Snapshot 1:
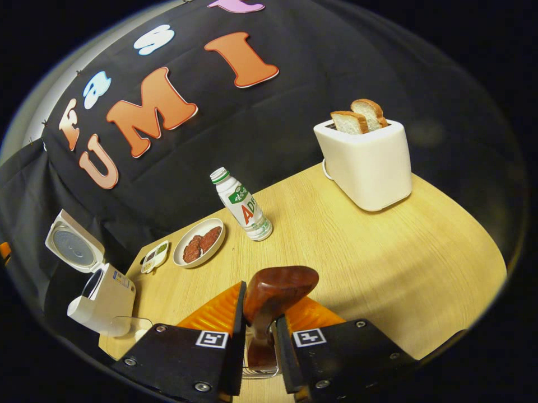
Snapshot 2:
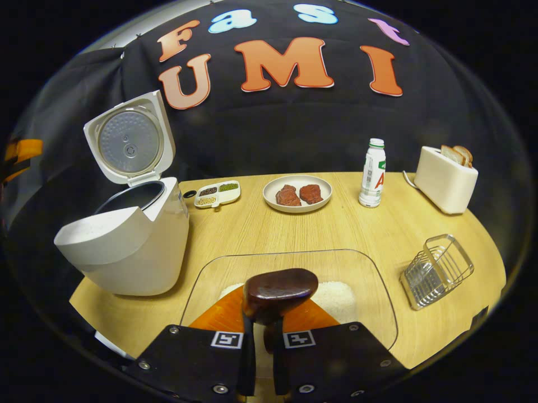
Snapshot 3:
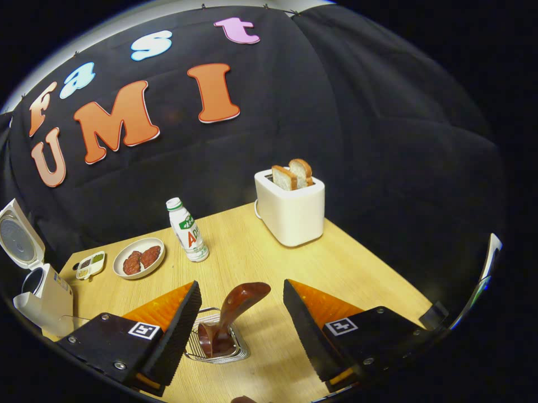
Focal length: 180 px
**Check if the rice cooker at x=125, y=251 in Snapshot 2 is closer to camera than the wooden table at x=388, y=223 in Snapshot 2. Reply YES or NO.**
YES

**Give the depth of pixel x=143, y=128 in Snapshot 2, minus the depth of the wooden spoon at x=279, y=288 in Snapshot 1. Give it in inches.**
9.3

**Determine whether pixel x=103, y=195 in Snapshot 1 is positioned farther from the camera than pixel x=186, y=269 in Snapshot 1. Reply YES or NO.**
YES

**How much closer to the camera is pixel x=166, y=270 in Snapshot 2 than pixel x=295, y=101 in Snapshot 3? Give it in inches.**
15.7

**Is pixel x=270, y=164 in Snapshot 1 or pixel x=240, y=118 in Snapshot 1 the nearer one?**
pixel x=240, y=118 in Snapshot 1

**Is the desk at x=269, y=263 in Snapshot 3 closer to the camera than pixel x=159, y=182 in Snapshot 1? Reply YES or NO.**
YES

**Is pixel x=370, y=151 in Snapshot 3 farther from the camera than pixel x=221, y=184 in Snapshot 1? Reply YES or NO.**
YES

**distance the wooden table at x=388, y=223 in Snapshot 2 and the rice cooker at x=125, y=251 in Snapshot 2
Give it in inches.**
20.2

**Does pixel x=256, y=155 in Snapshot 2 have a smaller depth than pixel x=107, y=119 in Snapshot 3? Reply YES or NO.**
NO

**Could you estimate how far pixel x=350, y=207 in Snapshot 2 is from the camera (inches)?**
17.7

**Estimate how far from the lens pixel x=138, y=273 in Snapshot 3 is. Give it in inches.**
13.9

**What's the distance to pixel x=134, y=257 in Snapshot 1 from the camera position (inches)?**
38.3

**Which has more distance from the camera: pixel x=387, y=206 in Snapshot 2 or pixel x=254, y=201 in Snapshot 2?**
pixel x=254, y=201 in Snapshot 2

